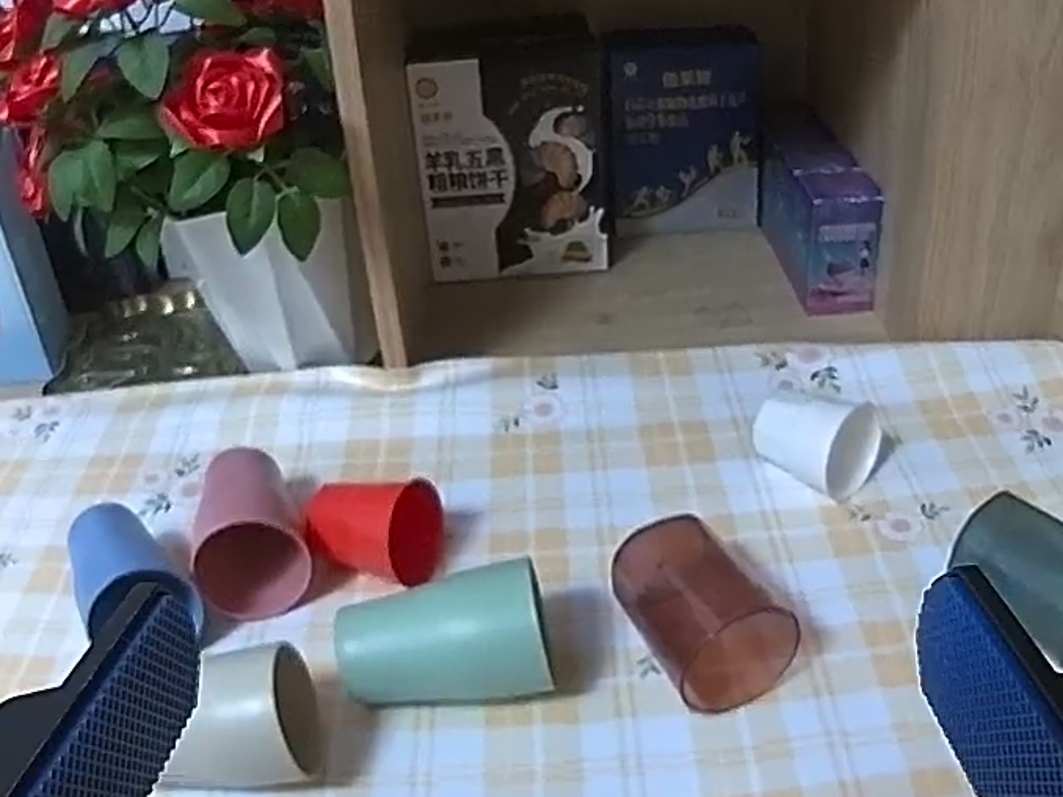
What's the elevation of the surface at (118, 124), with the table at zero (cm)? It's 25.1 centimeters up.
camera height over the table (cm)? It's 41.8 centimeters up.
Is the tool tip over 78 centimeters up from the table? No
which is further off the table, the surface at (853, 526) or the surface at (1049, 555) The surface at (1049, 555) is higher.
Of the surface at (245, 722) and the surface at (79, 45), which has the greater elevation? It's the surface at (79, 45).
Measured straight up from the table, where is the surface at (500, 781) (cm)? Its height is 0.0 centimeters.
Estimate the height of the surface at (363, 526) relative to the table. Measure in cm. It's 5.0 centimeters up.
